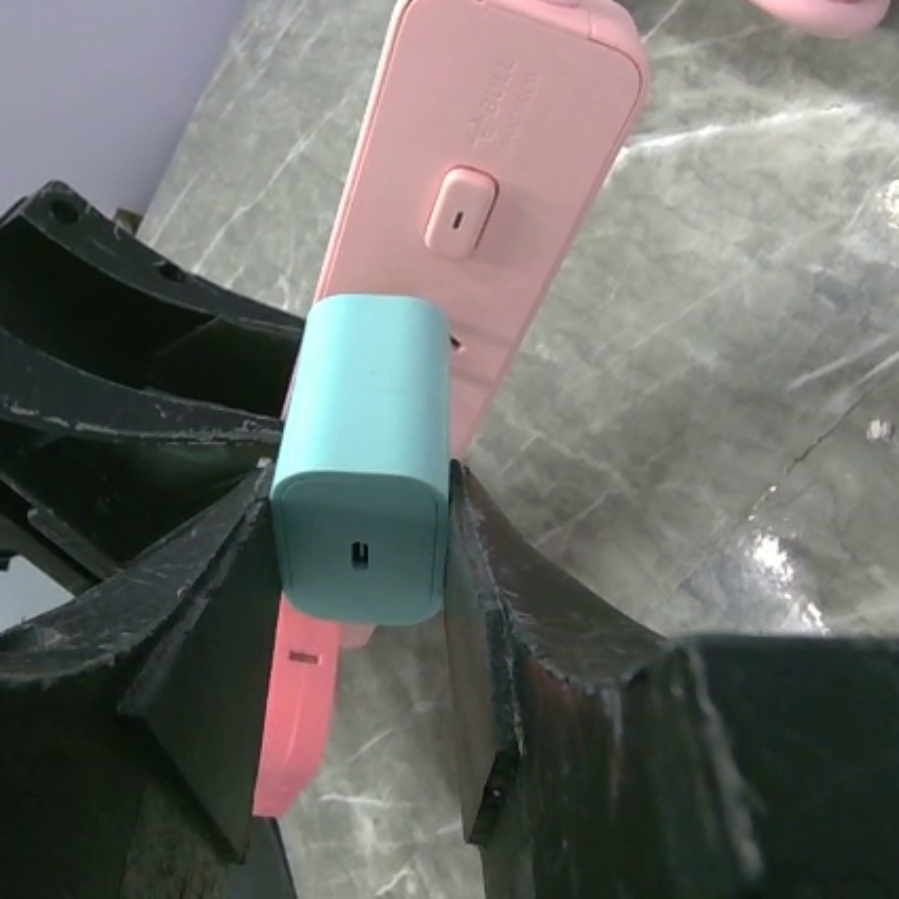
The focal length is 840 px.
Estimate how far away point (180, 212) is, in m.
0.572
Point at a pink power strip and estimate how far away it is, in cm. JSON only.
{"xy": [510, 79], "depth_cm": 13.9}
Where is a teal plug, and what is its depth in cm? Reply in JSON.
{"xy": [364, 460], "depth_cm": 12.2}
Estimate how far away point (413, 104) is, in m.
0.145
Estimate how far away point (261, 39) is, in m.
0.528
